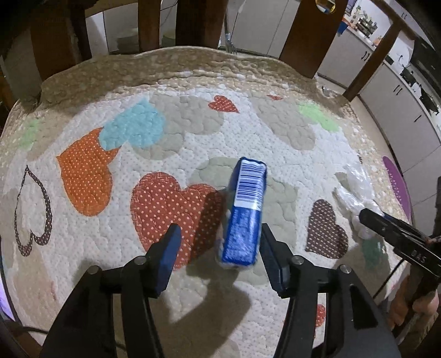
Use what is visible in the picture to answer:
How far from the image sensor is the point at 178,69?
21.9 cm

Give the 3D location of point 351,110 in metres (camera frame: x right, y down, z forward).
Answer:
(0.329, -0.181, 0.298)

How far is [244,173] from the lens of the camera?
120 millimetres

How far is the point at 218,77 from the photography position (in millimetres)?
244

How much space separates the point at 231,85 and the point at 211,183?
0.186 metres

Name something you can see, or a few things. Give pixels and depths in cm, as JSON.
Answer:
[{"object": "bag", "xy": [358, 198], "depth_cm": 19.8}, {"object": "blue packet", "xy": [244, 220], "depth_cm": 10.5}]

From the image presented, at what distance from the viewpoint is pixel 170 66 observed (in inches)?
8.23

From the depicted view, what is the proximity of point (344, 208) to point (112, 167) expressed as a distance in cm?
29.1

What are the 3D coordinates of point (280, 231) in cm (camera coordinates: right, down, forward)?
(6.1, 4.9, 15.8)

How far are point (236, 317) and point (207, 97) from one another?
268 millimetres

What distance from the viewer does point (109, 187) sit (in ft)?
0.478

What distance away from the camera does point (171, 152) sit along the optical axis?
0.172 m

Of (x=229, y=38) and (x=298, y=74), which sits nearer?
(x=298, y=74)

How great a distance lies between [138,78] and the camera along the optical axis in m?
0.206

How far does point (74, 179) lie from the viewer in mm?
141

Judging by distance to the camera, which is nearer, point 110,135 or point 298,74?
point 110,135

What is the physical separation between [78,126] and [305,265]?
0.969 ft
